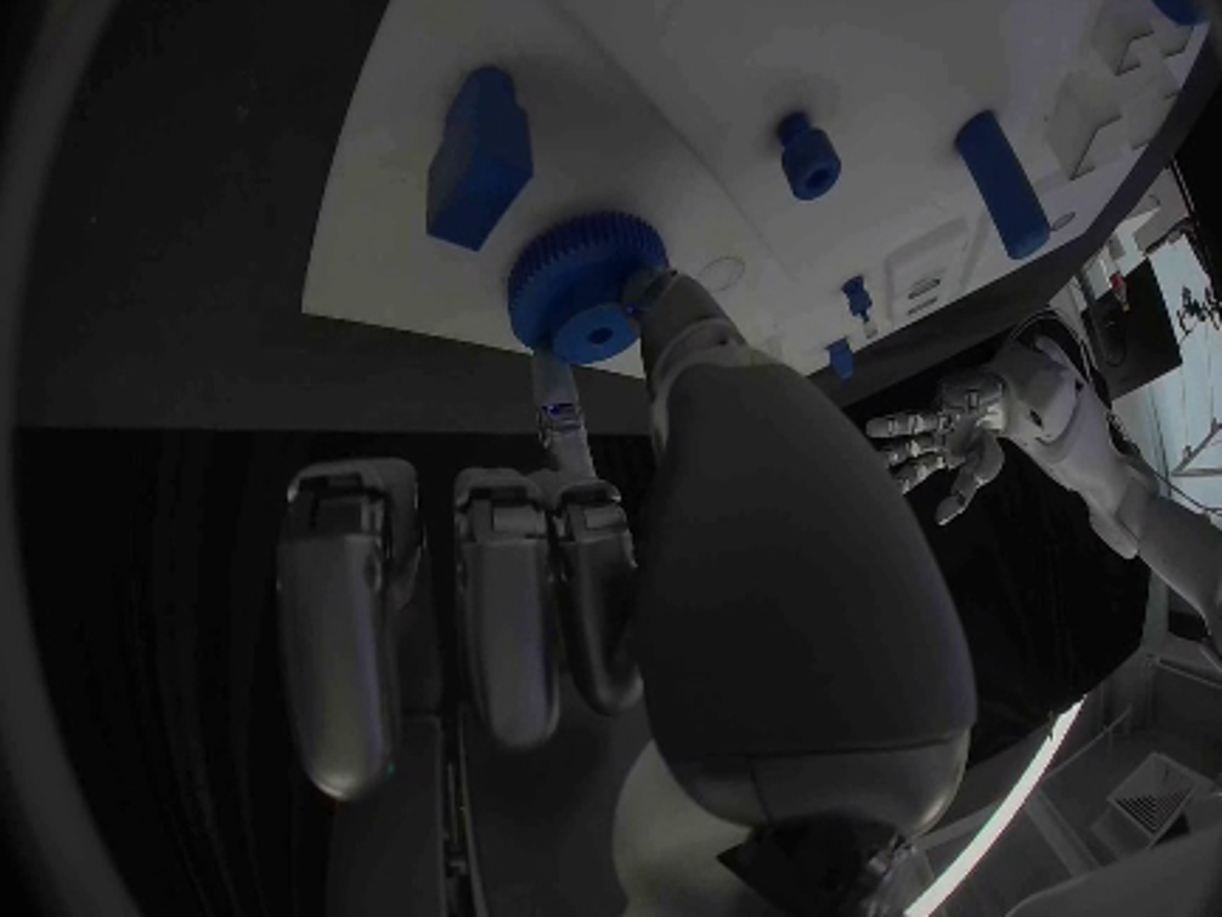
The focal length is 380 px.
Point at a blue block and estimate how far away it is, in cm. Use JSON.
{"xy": [484, 162], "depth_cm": 5.7}
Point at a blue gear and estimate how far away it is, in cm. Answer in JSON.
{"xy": [563, 292], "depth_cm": 12.3}
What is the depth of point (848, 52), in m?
0.06
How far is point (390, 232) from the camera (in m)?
0.09
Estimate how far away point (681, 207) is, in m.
0.12
